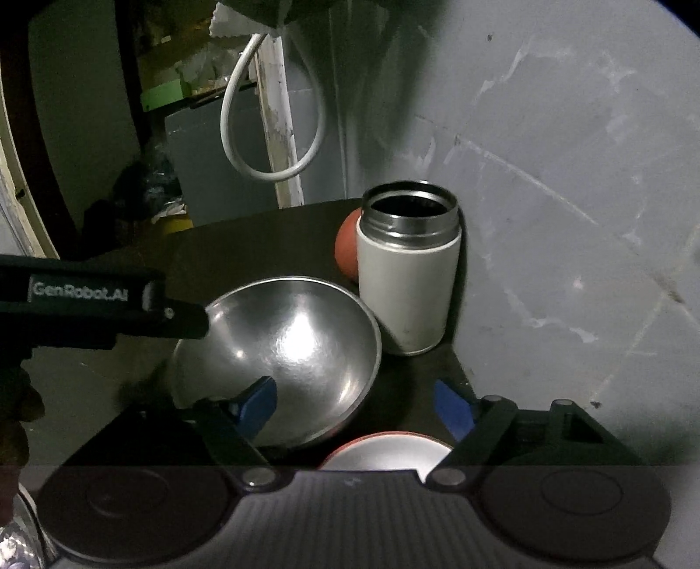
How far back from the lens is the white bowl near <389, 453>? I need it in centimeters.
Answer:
14.8 centimeters.
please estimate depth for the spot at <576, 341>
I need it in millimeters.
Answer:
109 millimeters.
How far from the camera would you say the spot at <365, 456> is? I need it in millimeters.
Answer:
146 millimeters.
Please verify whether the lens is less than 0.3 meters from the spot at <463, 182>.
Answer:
Yep.
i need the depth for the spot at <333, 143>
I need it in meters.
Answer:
0.586 meters.
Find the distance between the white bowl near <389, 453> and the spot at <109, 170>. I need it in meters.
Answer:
1.892 meters.
